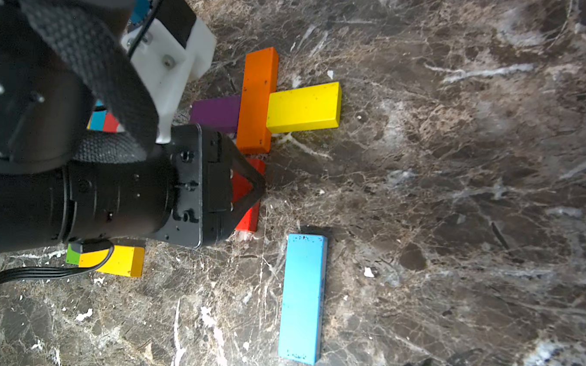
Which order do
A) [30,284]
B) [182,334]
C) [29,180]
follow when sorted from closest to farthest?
[29,180]
[182,334]
[30,284]

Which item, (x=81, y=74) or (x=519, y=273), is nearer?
(x=81, y=74)

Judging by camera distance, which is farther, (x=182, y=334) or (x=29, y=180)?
(x=182, y=334)

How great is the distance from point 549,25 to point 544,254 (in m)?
0.135

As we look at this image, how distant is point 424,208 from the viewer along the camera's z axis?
0.217 meters

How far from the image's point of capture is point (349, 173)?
24.1cm

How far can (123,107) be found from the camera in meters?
0.085

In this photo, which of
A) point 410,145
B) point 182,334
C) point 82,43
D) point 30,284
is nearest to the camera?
point 82,43

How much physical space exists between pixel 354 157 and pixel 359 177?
0.61 inches

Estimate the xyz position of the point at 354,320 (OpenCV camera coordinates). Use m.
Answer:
(0.043, 0.093, 0.211)

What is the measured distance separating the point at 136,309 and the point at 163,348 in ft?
0.172

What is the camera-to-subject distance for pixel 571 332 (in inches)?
6.96

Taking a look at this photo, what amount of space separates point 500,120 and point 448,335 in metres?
0.133

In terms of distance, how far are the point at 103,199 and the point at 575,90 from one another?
27.5 centimetres

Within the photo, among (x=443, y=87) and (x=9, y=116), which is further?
(x=443, y=87)

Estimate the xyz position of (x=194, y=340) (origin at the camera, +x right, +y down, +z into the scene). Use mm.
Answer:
(-92, 137, 247)

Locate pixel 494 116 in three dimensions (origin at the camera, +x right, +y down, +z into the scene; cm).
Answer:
(12.8, -3.8, 21.9)

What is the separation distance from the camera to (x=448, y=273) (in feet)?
0.663

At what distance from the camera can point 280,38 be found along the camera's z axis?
297 millimetres

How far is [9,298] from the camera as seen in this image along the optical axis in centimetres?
36.1

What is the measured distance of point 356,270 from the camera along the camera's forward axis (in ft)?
0.721

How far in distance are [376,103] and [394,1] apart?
0.080 meters

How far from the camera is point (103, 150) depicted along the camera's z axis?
122 mm
